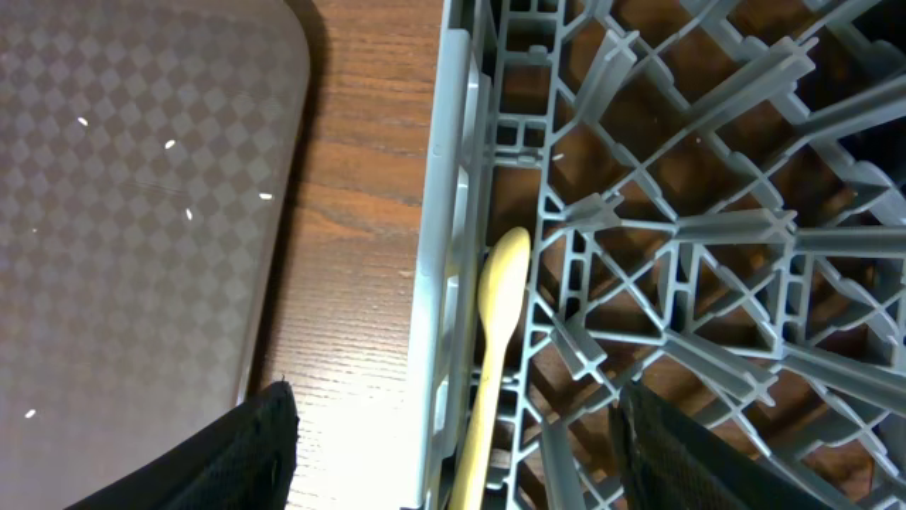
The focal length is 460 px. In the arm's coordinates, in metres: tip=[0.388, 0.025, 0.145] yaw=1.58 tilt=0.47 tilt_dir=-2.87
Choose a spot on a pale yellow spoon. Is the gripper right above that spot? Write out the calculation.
Pale yellow spoon: at (501, 284)
Where the gripper would land: (483, 333)
Offset right in the image ≈ 0.008 m
Offset up in the image ≈ 0.024 m
Image right, in the arm's axes = (cos(yaw), sin(yaw)) = (cos(1.58), sin(1.58)) = (-0.009, 1.000)
Image up, in the arm's axes = (-sin(yaw), cos(yaw)) = (-1.000, -0.009)
Move = offset right · image right + offset up · image up = 0.008 · (-0.009, 1.000) + 0.024 · (-1.000, -0.009) = (-0.024, 0.008) m
Target = tip + move = (0.388, 0.025) + (-0.024, 0.008) = (0.364, 0.033) m
Length of the move = √((-0.024)² + 0.008²) = 0.025 m
Lined up (within 0.02 m)? 0.025 ≥ 0.02, so no
